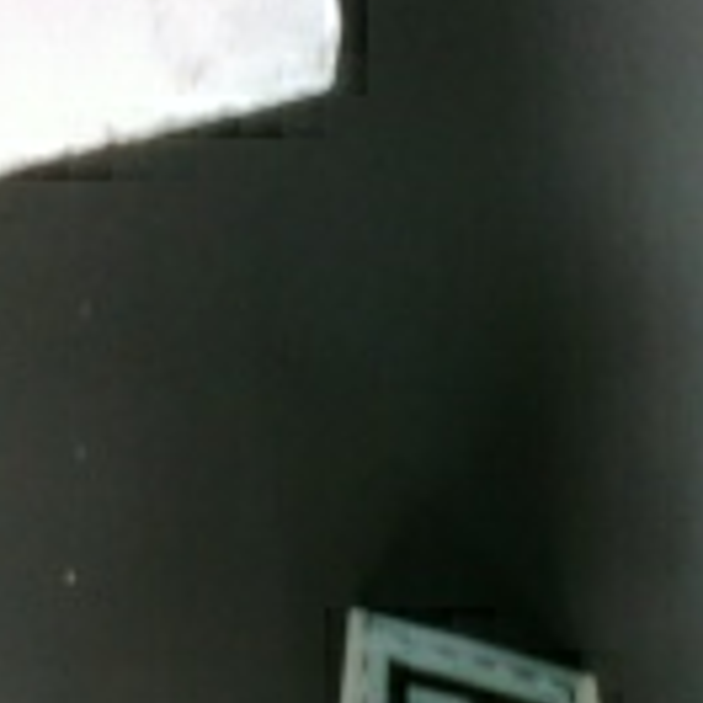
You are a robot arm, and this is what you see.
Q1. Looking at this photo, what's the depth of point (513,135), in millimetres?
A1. It's 93 millimetres away.

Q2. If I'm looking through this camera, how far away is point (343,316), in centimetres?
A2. The depth is 9.8 centimetres.

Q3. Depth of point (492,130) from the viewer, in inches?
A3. It's about 3.7 inches away.

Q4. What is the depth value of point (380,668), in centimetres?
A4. That's 9.7 centimetres.

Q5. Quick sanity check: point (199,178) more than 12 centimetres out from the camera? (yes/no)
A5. No

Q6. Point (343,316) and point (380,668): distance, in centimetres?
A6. Around 2.3 centimetres, point to point.

